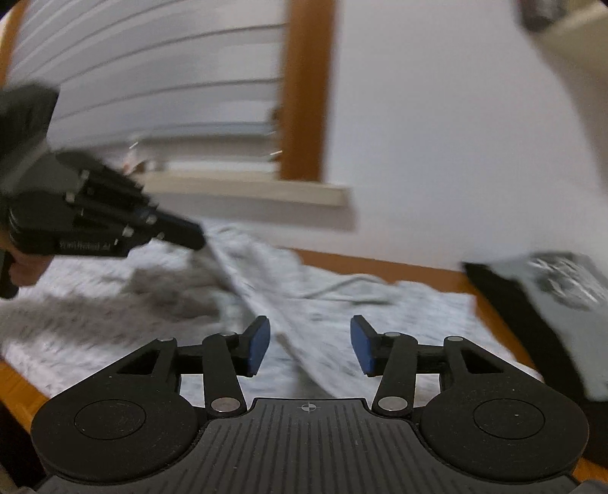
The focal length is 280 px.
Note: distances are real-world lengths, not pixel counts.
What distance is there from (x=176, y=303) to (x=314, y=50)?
39.3cm

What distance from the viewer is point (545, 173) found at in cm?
35.5

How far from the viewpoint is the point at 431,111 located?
0.367 meters

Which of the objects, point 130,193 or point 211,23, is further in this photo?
point 211,23

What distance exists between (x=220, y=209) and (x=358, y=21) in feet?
1.299

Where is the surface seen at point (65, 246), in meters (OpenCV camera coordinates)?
(-0.141, -0.005, 0.119)

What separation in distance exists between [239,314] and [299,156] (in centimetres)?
26.2

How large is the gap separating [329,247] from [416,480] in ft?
1.425

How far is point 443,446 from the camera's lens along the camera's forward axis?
4.3 centimetres

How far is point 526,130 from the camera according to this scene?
1.115 ft

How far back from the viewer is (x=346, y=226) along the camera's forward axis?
0.452 metres

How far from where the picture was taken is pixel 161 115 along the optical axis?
498mm

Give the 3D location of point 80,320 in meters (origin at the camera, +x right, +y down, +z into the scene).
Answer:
(-0.225, 0.064, 0.207)

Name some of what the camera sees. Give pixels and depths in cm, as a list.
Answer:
- garment (323, 296): 30.5 cm

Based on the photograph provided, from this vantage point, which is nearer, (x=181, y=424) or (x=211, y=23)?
(x=181, y=424)

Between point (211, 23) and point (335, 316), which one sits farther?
point (211, 23)

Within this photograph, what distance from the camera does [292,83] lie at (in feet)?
1.227

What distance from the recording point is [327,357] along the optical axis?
19.2cm
